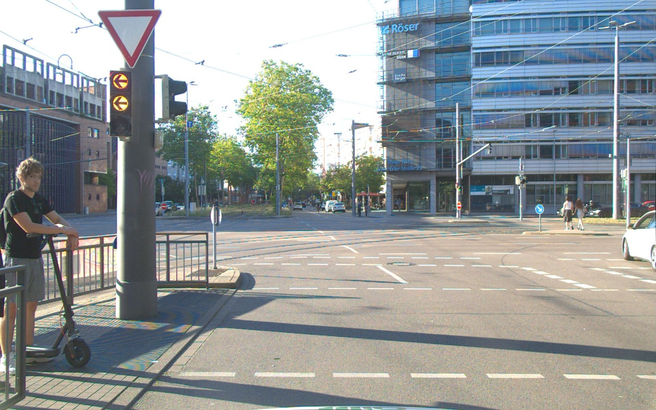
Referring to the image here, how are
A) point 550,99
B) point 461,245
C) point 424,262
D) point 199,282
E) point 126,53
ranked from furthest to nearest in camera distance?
point 550,99 > point 461,245 > point 424,262 > point 199,282 > point 126,53

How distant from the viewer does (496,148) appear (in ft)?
197

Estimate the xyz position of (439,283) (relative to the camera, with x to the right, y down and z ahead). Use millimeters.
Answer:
(2080, 1527, 10848)

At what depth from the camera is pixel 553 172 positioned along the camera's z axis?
59283mm

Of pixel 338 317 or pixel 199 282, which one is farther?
pixel 199 282

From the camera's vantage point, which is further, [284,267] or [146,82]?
[284,267]

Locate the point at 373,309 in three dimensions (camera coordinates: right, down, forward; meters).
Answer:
(0.60, 1.51, 8.10)

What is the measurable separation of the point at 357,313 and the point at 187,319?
2345 millimetres

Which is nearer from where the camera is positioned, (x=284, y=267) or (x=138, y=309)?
(x=138, y=309)

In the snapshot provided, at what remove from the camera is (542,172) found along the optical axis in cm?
5954

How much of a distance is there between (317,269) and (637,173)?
5687 cm

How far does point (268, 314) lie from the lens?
7798 mm

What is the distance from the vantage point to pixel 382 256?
630 inches

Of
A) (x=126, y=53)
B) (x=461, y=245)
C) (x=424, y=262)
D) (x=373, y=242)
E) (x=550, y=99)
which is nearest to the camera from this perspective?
(x=126, y=53)

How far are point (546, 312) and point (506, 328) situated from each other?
1.53 m

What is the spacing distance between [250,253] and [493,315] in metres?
10.9

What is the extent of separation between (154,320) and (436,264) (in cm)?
850

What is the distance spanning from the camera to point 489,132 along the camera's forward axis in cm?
6024

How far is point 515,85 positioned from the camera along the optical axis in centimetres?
5983

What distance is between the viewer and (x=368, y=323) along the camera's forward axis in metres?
7.12

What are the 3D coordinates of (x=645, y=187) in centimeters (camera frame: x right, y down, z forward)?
(3406, -150, 6015)

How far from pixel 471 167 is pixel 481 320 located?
55.3 metres

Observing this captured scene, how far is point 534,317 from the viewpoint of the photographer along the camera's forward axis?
756 cm
